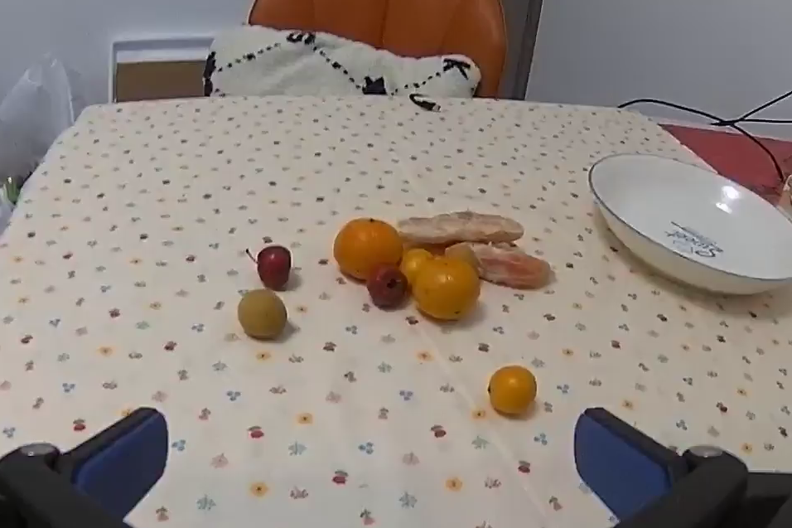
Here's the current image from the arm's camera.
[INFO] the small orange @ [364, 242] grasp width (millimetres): 43
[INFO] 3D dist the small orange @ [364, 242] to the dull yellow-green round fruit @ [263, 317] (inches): 3.4
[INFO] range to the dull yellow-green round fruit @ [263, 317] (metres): 0.340
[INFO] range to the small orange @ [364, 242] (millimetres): 391
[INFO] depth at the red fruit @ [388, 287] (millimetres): 376
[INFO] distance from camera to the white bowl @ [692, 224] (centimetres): 51.4
